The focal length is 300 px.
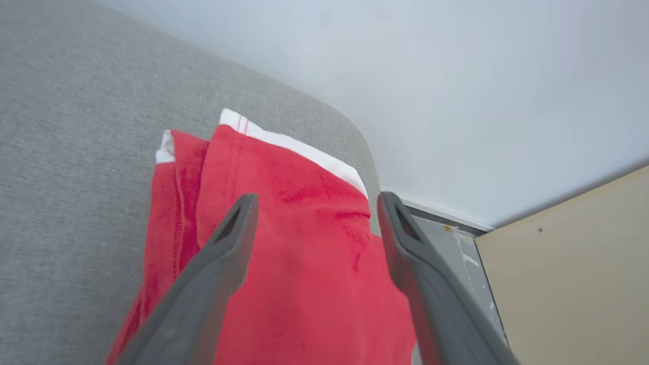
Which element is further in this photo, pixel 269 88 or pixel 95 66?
pixel 269 88

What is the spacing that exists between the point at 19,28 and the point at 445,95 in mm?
560

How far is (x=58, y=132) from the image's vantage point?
0.586 ft

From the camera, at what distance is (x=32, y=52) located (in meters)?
0.20

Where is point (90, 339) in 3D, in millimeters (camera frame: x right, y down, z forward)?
(-116, 78, 142)

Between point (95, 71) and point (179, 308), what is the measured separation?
22.9 cm

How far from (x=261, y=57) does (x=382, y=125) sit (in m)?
0.27

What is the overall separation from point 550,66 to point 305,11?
42.4cm

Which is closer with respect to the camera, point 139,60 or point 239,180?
point 239,180

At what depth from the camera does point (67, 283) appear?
147 millimetres

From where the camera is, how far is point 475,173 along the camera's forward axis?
751 millimetres

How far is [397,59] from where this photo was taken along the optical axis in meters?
0.49

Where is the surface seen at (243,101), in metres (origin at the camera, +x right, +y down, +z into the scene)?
(-0.079, -0.079, 0.292)

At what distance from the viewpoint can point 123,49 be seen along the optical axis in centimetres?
24.2

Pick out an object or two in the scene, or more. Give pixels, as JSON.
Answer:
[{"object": "flat beige panel", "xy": [607, 267]}]

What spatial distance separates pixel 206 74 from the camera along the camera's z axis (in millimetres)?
283

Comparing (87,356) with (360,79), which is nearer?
(87,356)

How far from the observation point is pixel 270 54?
46.7 cm
